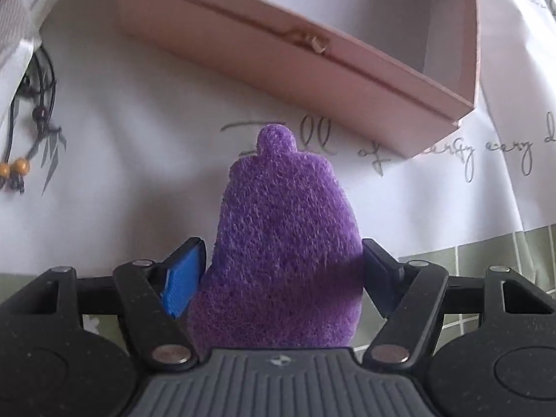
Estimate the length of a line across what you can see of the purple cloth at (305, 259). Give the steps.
Physical span ~ 5.1 cm
Opposite edges: (217, 233), (363, 276)
Span in pixels = sqrt((363 - 217)**2 + (276 - 233)**2) = 152 px
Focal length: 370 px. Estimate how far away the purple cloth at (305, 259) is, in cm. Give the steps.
Depth = focal length * physical span / span in pixels = 370 * 5.1 / 152 = 12.4 cm
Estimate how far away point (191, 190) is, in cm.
19.0
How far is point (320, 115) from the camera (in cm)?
21.9
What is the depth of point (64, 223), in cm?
17.0
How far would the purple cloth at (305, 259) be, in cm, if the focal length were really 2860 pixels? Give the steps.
Depth = focal length * physical span / span in pixels = 2860 * 5.1 / 152 = 96.0 cm
